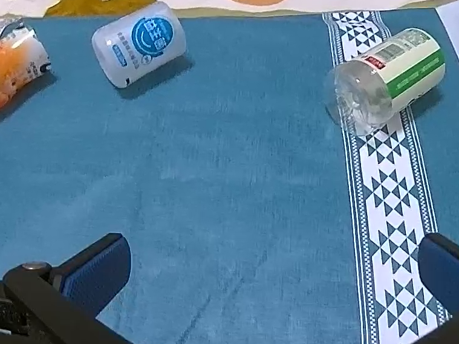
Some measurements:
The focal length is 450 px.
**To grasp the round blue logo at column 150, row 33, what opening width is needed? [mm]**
The round blue logo at column 150, row 33: about 37 mm.

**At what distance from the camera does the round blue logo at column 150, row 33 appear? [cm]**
38.9 cm or so.

